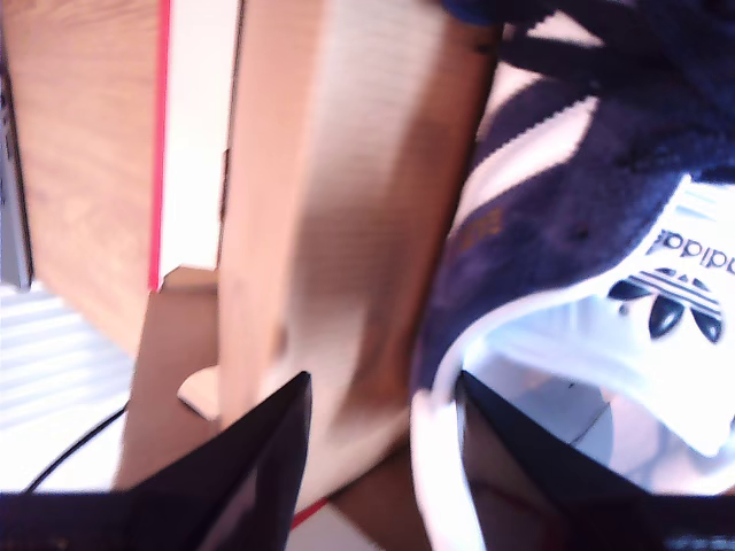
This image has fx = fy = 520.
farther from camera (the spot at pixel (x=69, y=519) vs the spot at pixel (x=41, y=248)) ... spot at pixel (x=41, y=248)
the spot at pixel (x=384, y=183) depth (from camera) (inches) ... 5.5
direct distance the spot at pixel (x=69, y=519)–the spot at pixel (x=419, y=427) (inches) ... 3.6
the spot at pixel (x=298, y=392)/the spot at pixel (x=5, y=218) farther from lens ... spot at pixel (x=5, y=218)
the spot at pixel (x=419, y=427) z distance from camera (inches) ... 5.2
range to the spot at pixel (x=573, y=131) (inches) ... 3.8
